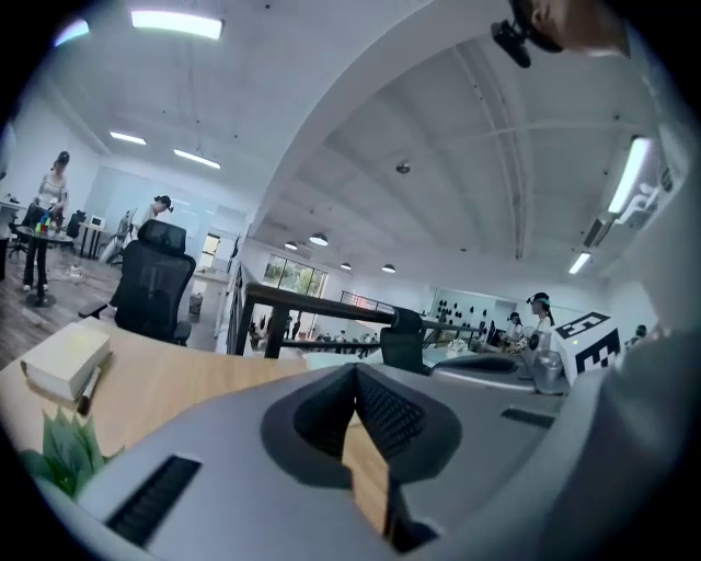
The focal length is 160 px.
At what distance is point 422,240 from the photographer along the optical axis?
5.355 meters

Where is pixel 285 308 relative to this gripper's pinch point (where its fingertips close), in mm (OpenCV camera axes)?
(-291, 61, 574)

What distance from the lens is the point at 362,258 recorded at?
7.607m

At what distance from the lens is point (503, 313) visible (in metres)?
4.678

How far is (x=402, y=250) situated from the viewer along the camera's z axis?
653.7cm

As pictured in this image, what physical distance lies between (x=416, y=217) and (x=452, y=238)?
4.818 ft

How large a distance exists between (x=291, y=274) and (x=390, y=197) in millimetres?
5270

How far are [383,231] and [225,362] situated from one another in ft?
18.762

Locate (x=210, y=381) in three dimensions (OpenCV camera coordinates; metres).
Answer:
(-0.374, 0.268, 0.322)

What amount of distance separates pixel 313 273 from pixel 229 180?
5.067 meters

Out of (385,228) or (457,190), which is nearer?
(457,190)

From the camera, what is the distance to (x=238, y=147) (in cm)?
280.0

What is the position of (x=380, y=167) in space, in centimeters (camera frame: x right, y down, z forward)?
(60.6, -231.5, 288.4)

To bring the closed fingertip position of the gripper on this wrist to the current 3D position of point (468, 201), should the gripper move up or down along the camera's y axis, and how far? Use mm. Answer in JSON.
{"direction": "up", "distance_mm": 1778}

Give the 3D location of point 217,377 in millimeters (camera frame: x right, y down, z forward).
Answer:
(-375, 269, 351)

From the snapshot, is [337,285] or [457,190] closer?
[457,190]

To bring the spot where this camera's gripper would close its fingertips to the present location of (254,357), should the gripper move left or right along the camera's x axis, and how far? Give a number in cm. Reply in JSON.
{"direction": "left", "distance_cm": 36.3}

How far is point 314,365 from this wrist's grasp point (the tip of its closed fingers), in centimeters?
53.6

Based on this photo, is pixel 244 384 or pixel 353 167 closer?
pixel 244 384

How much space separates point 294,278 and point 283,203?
3372 mm

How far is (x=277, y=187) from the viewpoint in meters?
1.982

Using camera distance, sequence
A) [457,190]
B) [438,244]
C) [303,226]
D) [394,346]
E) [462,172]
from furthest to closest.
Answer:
[303,226] → [438,244] → [457,190] → [462,172] → [394,346]

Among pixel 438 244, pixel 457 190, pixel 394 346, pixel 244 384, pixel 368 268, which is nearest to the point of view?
pixel 244 384

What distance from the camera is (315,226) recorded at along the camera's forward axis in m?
6.175

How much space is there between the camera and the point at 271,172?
3673 mm

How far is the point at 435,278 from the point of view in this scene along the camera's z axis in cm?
563.4

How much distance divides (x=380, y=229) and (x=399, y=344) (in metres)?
5.043
